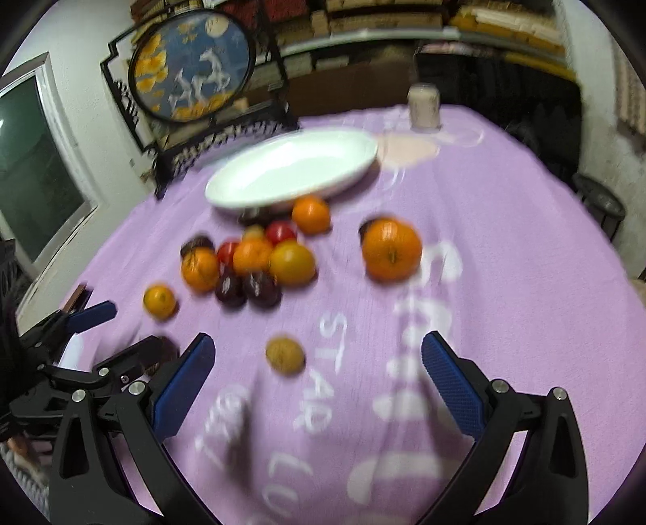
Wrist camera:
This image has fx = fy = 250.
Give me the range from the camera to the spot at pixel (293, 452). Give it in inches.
4.4 in
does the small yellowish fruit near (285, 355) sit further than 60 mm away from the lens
Yes
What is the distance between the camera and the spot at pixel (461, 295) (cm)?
15.4 cm
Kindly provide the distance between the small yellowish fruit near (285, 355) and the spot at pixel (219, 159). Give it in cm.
57.9 cm
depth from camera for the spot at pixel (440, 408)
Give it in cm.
10.8 cm
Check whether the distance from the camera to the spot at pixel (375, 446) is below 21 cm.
Yes
